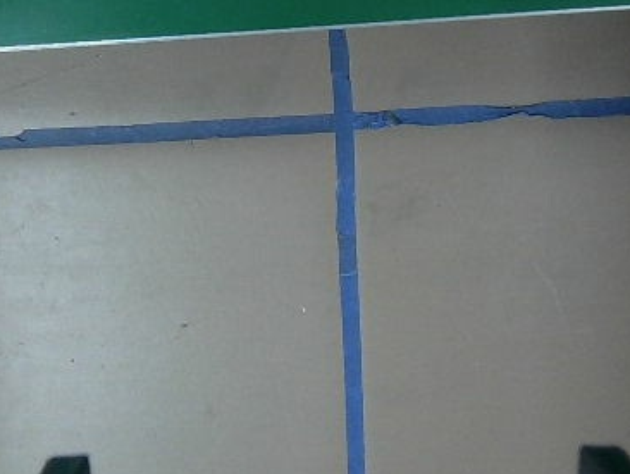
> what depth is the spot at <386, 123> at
17.0 in
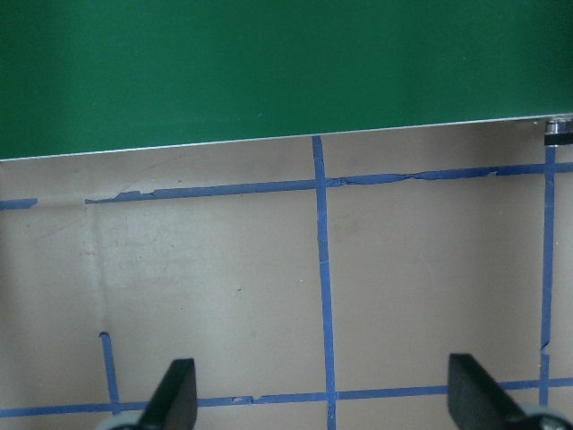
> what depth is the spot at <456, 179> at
17.0 in
